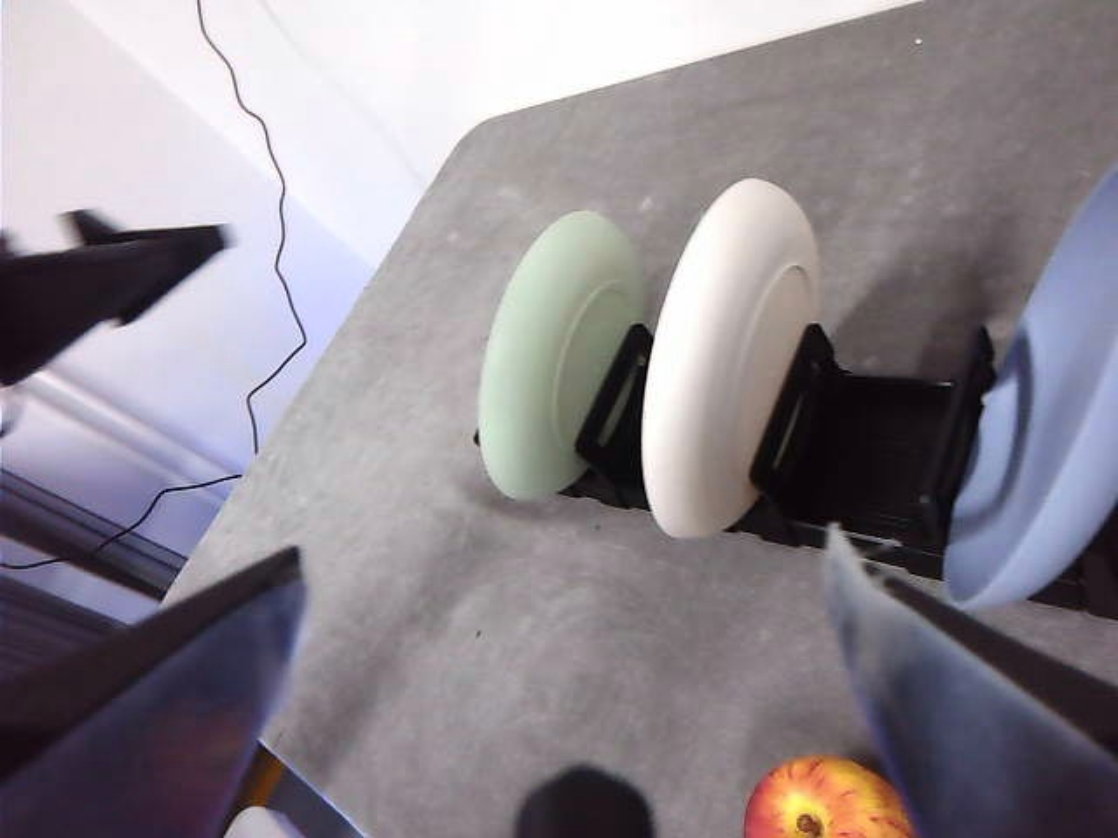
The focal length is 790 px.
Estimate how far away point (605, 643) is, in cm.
52.0
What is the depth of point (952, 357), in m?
0.49
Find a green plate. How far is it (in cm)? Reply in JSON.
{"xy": [559, 351], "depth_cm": 47.3}
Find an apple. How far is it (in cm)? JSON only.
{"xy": [823, 800], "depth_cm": 34.6}
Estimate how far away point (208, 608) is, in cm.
10.3
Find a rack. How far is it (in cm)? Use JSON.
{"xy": [872, 454], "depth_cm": 48.0}
